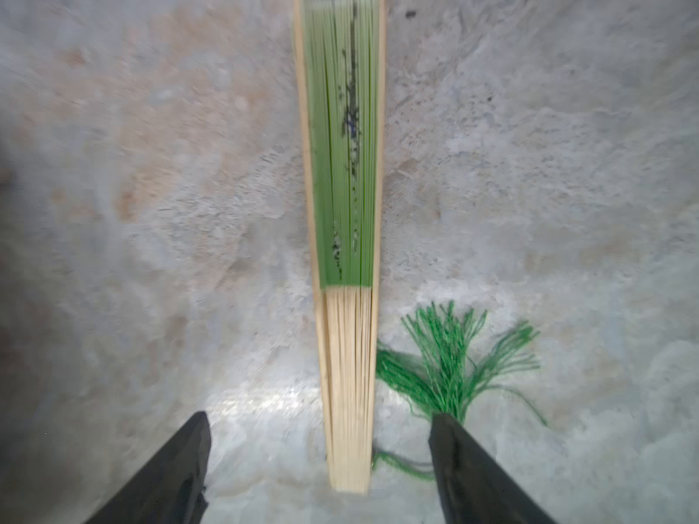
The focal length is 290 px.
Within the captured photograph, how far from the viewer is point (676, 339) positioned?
15.2 cm

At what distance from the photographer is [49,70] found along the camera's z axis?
12.2 cm

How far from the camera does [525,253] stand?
0.465ft

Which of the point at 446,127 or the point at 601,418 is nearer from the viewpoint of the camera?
the point at 446,127

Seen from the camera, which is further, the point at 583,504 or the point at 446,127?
the point at 583,504

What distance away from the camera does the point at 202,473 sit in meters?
0.085

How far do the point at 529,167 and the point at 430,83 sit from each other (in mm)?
56

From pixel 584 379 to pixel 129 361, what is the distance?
23.0 cm

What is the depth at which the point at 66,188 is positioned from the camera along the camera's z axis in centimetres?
13.0

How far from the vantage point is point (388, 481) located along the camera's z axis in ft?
0.528

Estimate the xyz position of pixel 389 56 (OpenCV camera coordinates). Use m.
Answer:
(0.016, -0.081, 0.125)

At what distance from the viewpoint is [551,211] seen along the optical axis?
0.139 metres

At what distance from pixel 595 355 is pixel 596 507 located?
3.21 inches

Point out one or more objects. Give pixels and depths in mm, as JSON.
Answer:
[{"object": "single green fan", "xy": [344, 180], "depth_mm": 114}]

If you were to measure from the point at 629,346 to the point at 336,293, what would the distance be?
14.6 centimetres

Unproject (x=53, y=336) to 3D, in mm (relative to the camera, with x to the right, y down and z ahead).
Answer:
(-153, 36, 142)

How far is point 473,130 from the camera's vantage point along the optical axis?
13.2 cm
